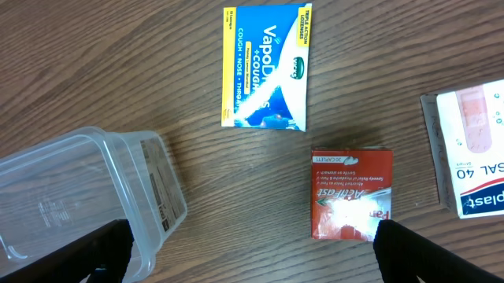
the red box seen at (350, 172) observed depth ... 9.0 in.
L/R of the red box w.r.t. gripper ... Right.
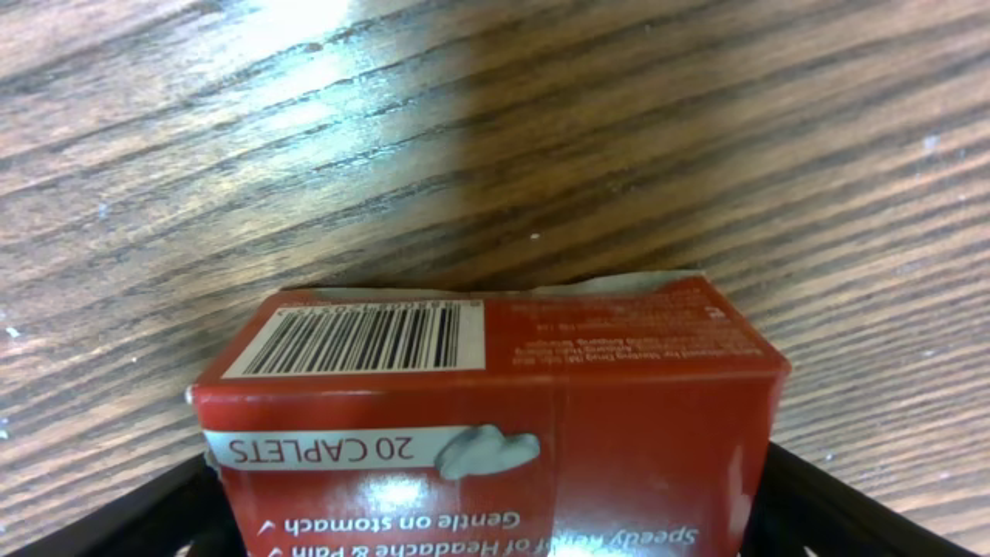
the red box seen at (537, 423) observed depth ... 2.3 in.
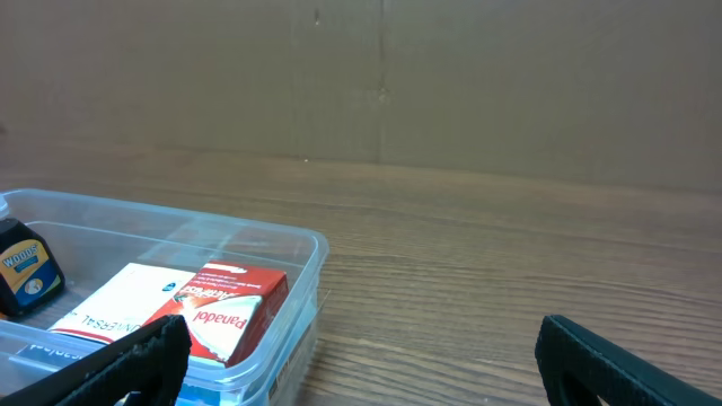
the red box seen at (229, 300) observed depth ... 10.0 in.
